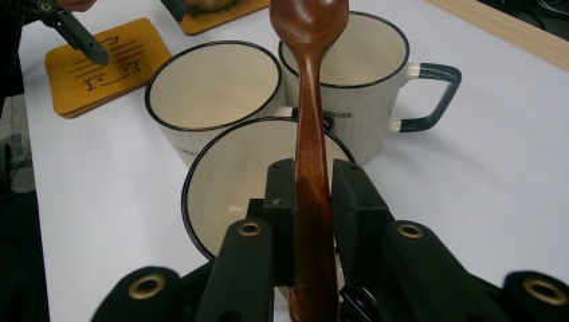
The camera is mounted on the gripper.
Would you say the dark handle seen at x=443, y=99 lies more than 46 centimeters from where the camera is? No.
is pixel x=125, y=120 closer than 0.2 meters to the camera No.
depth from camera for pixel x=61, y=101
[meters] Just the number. 0.327
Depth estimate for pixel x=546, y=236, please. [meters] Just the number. 0.209
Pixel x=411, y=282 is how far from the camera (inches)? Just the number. 2.1
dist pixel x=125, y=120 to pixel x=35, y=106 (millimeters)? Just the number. 123
